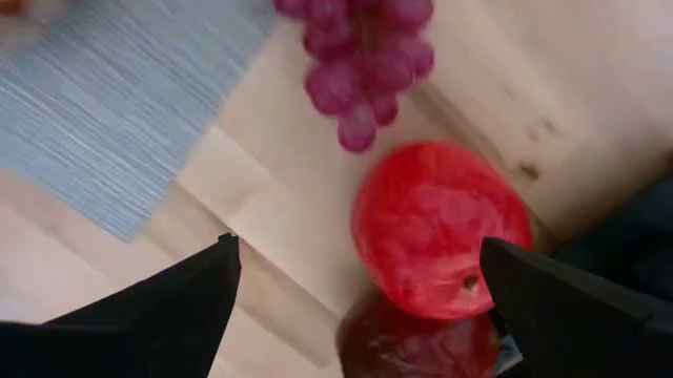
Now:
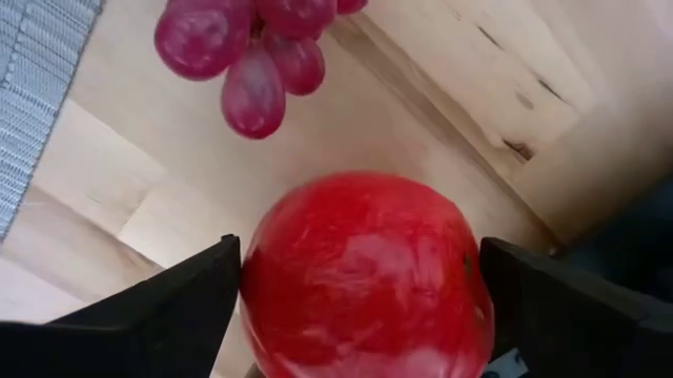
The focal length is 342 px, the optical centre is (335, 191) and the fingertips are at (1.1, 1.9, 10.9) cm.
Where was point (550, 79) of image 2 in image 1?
[552, 121]
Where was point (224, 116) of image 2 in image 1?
[338, 139]
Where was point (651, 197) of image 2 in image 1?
[636, 205]
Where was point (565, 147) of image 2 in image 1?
[564, 170]
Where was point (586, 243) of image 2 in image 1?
[577, 241]
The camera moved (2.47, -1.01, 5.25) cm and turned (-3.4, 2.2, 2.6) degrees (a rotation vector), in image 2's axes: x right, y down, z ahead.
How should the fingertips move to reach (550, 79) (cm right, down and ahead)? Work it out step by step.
In image 1: (552, 121)
Lens distortion: small
With the camera's turn undone = (552, 121) rotated by (3.4, -2.2, -2.6) degrees = (533, 92)
Parallax in x = 533 - 550 = -17 px
Pixels from centre = 533 - 335 = 198 px
Depth = (focal length × move right - pixels from centre × move ahead) / parallax = (342 × 2.47 - 198 × 5.25) / (-17) = (844.74 - 1039.5) / (-17) = -194.76 / (-17) = 11.5 cm
Right of the camera = (x - centre x) × depth / focal length = (550 - 335) × 11.5 / 342 = 7.2 cm
Down from the camera = (y - centre y) × depth / focal length = (79 - 191) × 11.5 / 342 = -3.8 cm
From the fingertips = (right, down, depth) - fingertips = (7.2, -3.8, 11.5) - (1.1, 1.9, 10.9) = (6.1, -5.7, 0.6) cm
Between the fingers? no
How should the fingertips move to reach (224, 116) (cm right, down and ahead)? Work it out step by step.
In image 1: (338, 139)
Lens distortion: small
With the camera's turn undone = (338, 139) rotated by (3.4, -2.2, -2.6) degrees = (322, 118)
Parallax in x = 322 - 224 = 98 px
Pixels from centre = 322 - 335 = -13 px
Depth = (focal length × move right - pixels from centre × move ahead) / parallax = (342 × 2.47 - (-13) × 5.25) / 98 = (844.74 - (-68.25)) / 98 = 912.99 / 98 = 9.3 cm
Right of the camera = (x - centre x) × depth / focal length = (224 - 335) × 9.3 / 342 = -3.0 cm
Down from the camera = (y - centre y) × depth / focal length = (116 - 191) × 9.3 / 342 = -2.0 cm
From the fingertips = (right, down, depth) - fingertips = (-3.0, -2.0, 9.3) - (1.1, 1.9, 10.9) = (-4.1, -3.9, -1.6) cm
Between the fingers? no
